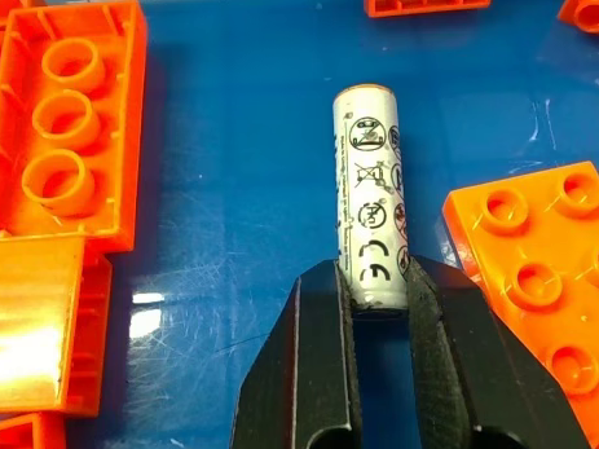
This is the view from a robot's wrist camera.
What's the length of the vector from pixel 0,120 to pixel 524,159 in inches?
4.7
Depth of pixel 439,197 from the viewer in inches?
4.7
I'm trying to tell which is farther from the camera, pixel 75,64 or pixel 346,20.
pixel 346,20
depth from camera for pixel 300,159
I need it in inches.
4.9
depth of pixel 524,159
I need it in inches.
4.9
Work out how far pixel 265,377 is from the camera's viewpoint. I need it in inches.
2.7
